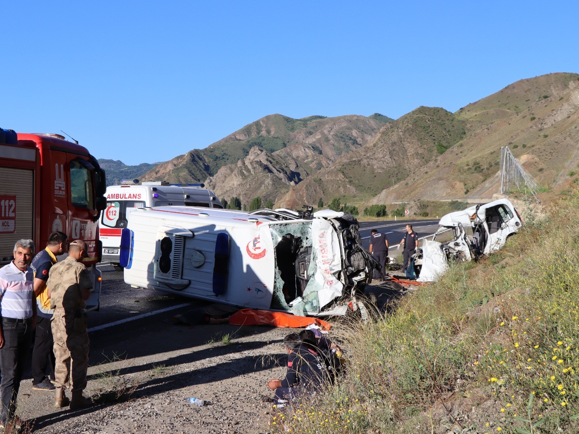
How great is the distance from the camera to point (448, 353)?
16.0 feet

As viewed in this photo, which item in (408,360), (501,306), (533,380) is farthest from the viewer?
(501,306)

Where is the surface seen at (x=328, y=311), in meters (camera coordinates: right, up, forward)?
(0.70, -1.71, 9.15)

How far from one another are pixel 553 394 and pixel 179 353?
557cm

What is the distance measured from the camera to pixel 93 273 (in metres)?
8.15

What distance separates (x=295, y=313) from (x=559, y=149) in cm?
6251

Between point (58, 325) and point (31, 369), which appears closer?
point (58, 325)

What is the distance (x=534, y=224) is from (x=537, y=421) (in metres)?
10.1

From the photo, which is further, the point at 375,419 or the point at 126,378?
the point at 126,378

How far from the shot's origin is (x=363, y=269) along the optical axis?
9.47 metres

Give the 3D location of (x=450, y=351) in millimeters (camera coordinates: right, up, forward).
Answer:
(1560, -1313, 4918)

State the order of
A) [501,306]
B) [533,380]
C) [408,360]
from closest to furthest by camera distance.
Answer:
1. [533,380]
2. [408,360]
3. [501,306]

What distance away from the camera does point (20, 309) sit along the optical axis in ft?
16.9

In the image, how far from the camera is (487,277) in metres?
8.84

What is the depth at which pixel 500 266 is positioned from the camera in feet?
32.9

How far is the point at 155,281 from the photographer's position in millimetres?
10944

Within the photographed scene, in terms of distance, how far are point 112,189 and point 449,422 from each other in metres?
13.4

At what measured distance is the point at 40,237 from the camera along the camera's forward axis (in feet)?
25.6

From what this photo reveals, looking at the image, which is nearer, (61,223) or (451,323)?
(451,323)

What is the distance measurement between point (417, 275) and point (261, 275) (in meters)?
6.93

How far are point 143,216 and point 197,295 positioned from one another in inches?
86.9

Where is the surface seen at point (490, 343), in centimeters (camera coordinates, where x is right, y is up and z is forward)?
(191, -120, 481)

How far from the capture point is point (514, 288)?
6.77 metres
